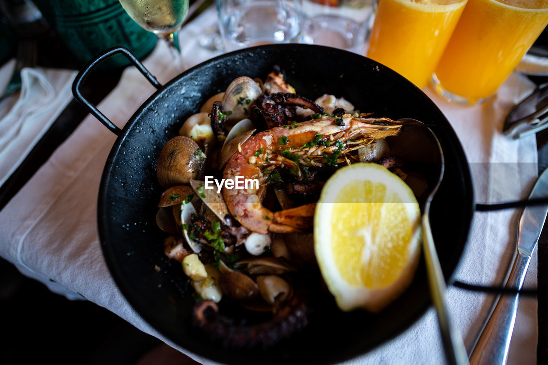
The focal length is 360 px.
distance from point x=469, y=96 to the clam shell at pixel x=262, y=265 is roughly 9.4 inches
The estimated distance from point x=160, y=111 to the grilled prawn at pixel x=293, y=160 is 4.0 inches.
The estimated depth of the lemon wedge from the camera is 7.6 inches.
The grilled prawn lies at roughly 9.5 inches from the camera.
The straight-line distance between the lemon wedge at pixel x=366, y=235 and point x=462, y=1 is 7.6 inches.
